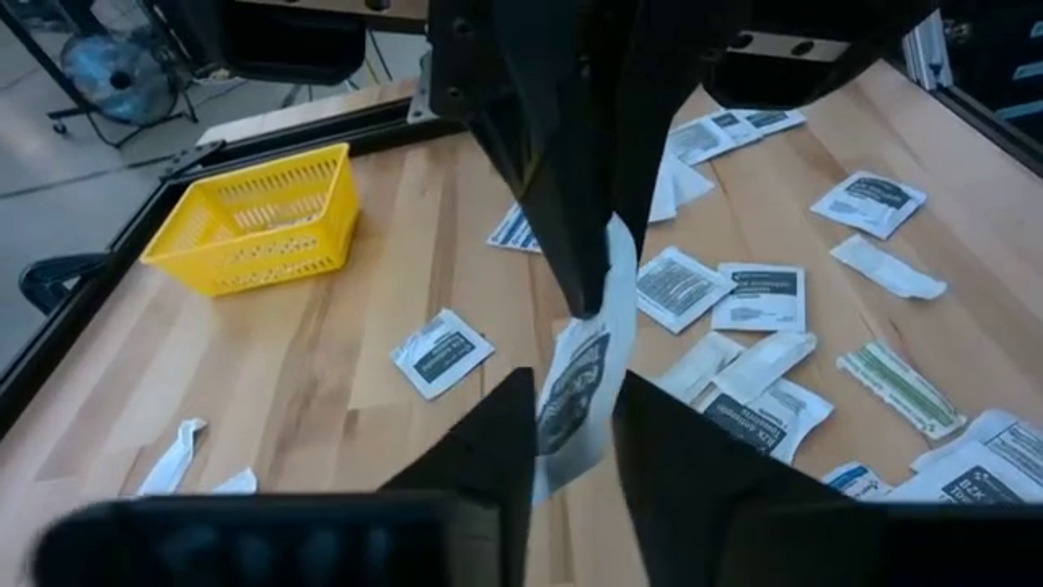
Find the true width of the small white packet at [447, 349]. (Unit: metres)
roughly 0.050 m

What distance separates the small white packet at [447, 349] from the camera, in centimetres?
roughly 33.7 cm

